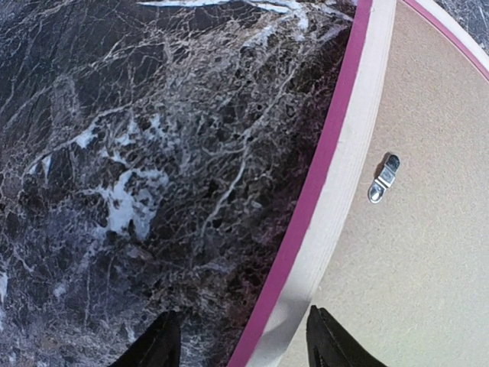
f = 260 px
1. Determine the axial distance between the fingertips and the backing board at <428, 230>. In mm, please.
27 millimetres
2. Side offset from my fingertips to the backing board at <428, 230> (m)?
right: 0.094 metres
